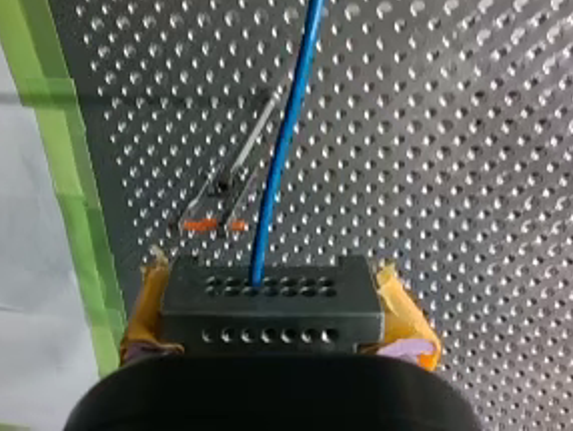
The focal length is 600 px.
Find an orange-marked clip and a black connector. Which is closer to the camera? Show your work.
Orange-marked clip: at (225, 191), depth ≈ 48.2 cm
Black connector: at (273, 297), depth ≈ 11.3 cm
Comparison: 11.3 < 48.2
Answer: black connector
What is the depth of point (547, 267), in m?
0.452
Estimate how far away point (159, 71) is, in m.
0.439
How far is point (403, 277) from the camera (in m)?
0.487
